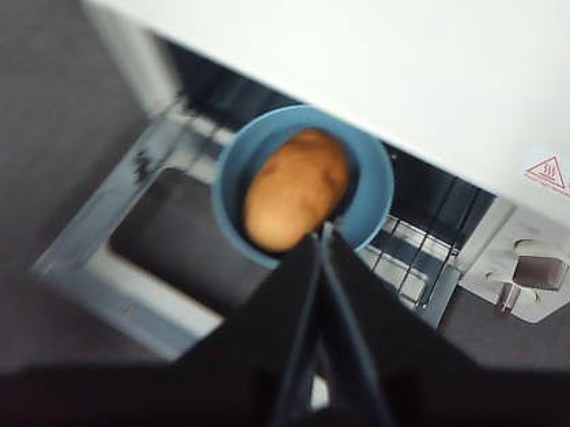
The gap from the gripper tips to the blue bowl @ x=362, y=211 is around 12 in.
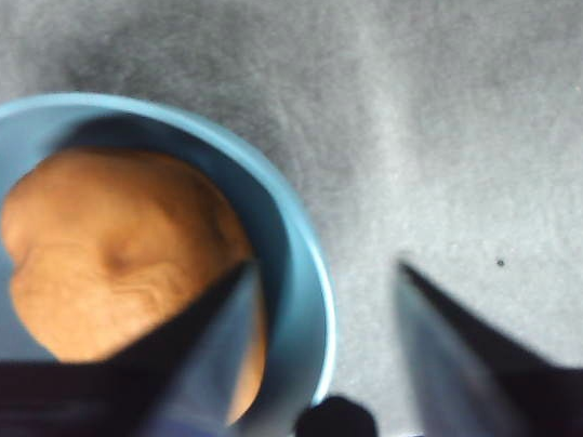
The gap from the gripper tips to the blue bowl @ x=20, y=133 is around 4 in.
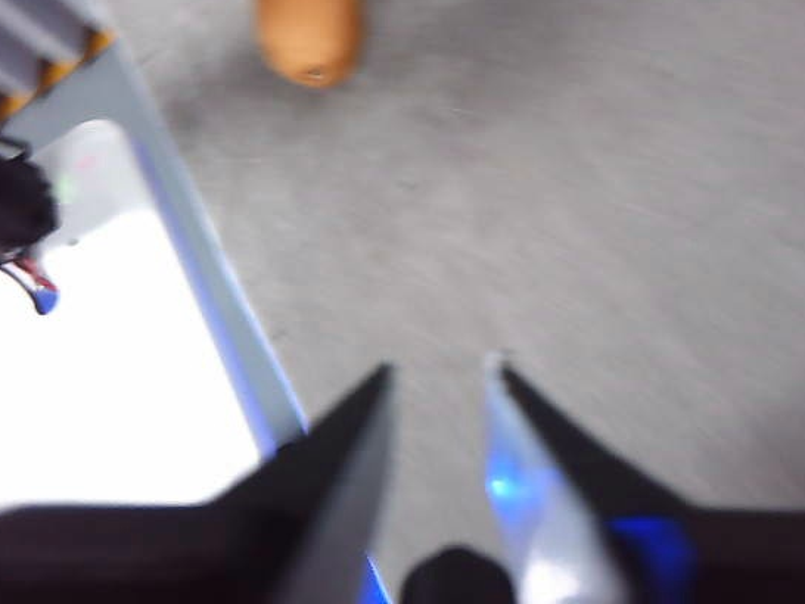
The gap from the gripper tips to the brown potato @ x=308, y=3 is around 11 in.
